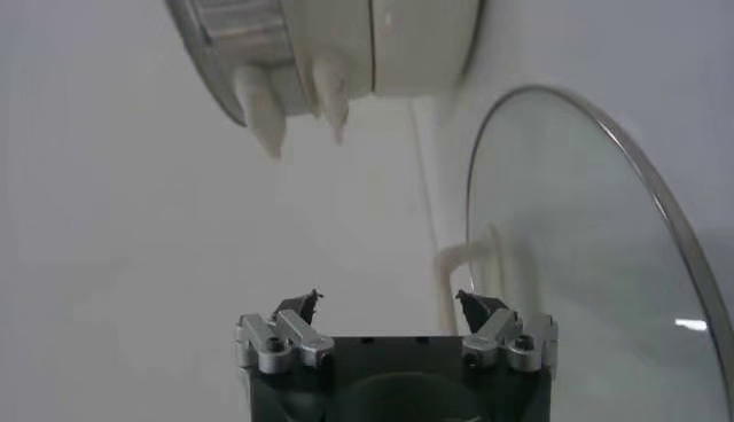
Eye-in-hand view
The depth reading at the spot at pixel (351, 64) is 29.7 cm.
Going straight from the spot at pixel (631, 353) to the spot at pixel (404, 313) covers 44.6 cm.
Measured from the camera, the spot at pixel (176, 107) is 63.9 cm away.
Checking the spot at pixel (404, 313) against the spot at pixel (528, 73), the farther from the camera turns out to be the spot at pixel (404, 313).
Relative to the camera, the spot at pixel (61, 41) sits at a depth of 64.5 cm.
